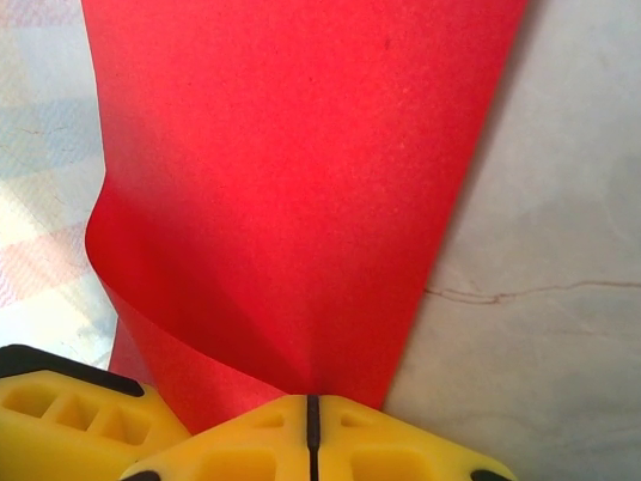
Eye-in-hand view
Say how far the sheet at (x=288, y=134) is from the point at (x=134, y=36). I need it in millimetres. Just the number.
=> 44
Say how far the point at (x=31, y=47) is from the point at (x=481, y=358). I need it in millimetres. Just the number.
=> 143
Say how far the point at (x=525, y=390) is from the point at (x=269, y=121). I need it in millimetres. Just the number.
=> 55
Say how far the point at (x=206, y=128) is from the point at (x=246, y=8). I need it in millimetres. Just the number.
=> 24
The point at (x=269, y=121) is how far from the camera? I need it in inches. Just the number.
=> 3.0
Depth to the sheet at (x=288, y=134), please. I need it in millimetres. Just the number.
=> 74
